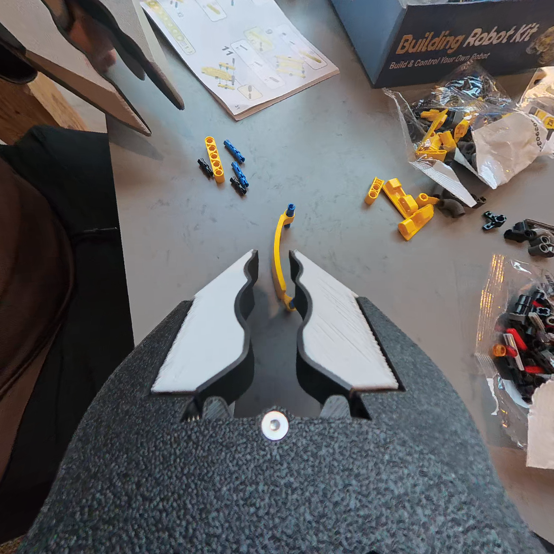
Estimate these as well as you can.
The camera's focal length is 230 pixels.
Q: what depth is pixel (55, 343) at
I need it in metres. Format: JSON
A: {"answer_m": 0.21}
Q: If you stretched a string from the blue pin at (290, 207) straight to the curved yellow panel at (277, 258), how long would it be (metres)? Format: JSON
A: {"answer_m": 0.04}
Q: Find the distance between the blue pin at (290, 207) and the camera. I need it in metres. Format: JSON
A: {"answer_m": 0.16}
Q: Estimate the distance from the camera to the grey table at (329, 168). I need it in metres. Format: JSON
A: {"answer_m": 0.20}
